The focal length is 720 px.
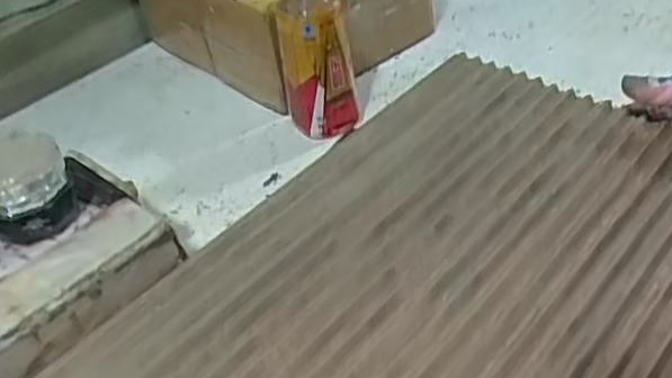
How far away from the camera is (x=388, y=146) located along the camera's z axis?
62.0 centimetres

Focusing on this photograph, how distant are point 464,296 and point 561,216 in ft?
0.350

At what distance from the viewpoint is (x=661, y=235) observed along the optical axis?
1.639 ft

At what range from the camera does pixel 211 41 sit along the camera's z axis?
0.836 m

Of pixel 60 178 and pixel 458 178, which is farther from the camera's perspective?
pixel 458 178

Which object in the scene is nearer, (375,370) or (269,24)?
(375,370)

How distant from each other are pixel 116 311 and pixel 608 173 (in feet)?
1.247

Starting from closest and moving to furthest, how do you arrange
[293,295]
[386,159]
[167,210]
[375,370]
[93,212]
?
1. [375,370]
2. [293,295]
3. [93,212]
4. [386,159]
5. [167,210]

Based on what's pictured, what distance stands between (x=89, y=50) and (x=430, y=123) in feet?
2.035

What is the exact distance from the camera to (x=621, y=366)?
42.5 centimetres

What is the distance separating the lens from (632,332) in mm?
442

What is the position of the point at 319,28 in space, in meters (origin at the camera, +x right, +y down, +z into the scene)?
(-0.016, -0.152, 0.681)

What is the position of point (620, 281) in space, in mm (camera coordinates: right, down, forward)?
(187, 61, 472)

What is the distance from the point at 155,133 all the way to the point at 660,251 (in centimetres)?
53.6

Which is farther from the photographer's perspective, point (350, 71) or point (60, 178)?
point (350, 71)

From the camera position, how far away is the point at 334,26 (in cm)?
69.5

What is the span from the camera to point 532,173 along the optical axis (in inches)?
22.53

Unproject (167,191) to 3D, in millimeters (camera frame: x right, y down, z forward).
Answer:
(-165, 3, 705)

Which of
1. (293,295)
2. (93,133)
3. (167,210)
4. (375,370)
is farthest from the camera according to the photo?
(93,133)

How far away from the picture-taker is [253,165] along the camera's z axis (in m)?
0.747

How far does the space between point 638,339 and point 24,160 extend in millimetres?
430

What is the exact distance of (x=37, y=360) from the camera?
470 mm

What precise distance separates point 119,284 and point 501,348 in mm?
262
